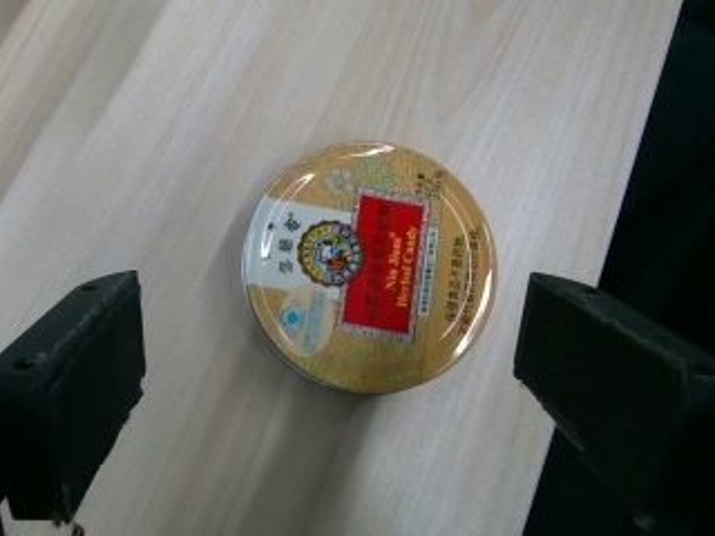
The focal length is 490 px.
[request] Camera-to-tin at [369, 264] range, in cm? Digits only.
[reply] 13.2
[request] Would you mind estimating how wide the tin at [369, 264] is, in cm? Digits only.
[reply] 6.9
